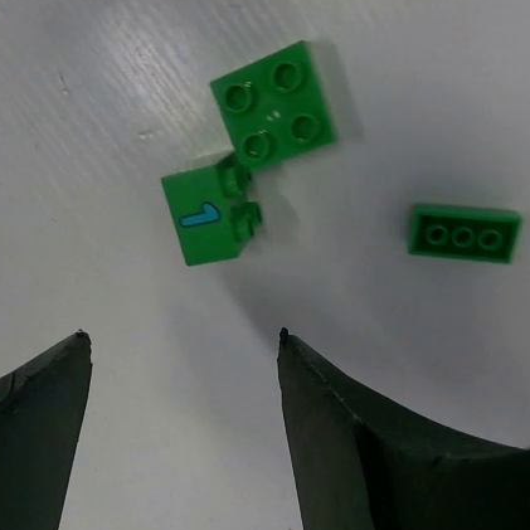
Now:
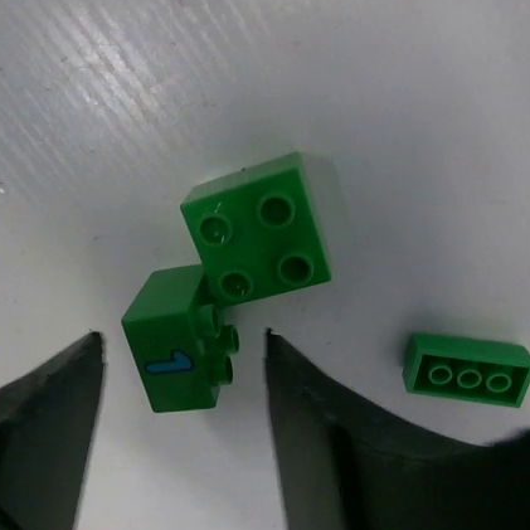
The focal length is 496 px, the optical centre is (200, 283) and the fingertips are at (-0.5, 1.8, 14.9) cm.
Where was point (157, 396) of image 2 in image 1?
[190, 249]
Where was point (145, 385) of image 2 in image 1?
[179, 239]
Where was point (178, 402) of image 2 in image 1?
[207, 253]
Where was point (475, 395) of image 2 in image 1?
[469, 254]
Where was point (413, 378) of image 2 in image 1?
[413, 239]
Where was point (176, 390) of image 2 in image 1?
[206, 242]
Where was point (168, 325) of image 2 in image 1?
[198, 180]
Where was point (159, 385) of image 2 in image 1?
[191, 238]
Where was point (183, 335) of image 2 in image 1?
[210, 189]
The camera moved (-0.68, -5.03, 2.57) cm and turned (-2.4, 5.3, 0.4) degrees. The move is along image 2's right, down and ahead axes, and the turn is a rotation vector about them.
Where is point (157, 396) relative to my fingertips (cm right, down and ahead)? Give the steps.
In image 1: (190, 249)
Lens distortion: small
Corrected for the turn = (190, 249) rotated by (2.4, -5.3, -0.4) degrees = (143, 228)
Parallax in y = 228 - 396 = -168 px
Pixels from centre = 228 - 283 = -55 px
Depth = (focal length * move down - pixels from centre * move ahead) / parallax = (496 * (-5.03) - (-55) * 2.57) / (-168) = (-2494.88 - (-141.35)) / (-168) = -2353.53 / (-168) = 14.0 cm
Right of the camera = (x - centre x) * depth / focal length = (157 - 200) * 14.0 / 496 = -1.2 cm
Down from the camera = (y - centre y) * depth / focal length = (396 - 283) * 14.0 / 496 = 3.2 cm
Offset = (right, down, depth) - fingertips = (-1.2, 3.2, 14.0) - (-0.5, 1.8, 14.9) = (-0.7, 1.4, -0.9) cm
Between the fingers? yes
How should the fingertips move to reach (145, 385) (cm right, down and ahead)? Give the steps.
In image 1: (179, 239)
Lens distortion: small
Corrected for the turn = (179, 239) rotated by (2.4, -5.3, -0.4) degrees = (132, 218)
Parallax in y = 218 - 385 = -167 px
Pixels from centre = 218 - 283 = -65 px
Depth = (focal length * move down - pixels from centre * move ahead) / parallax = (496 * (-5.03) - (-65) * 2.57) / (-167) = (-2494.88 - (-167.05)) / (-167) = -2327.83 / (-167) = 13.9 cm
Right of the camera = (x - centre x) * depth / focal length = (145 - 200) * 13.9 / 496 = -1.5 cm
Down from the camera = (y - centre y) * depth / focal length = (385 - 283) * 13.9 / 496 = 2.9 cm
Offset = (right, down, depth) - fingertips = (-1.5, 2.9, 13.9) - (-0.5, 1.8, 14.9) = (-1.0, 1.1, -1.0) cm
Between the fingers? yes
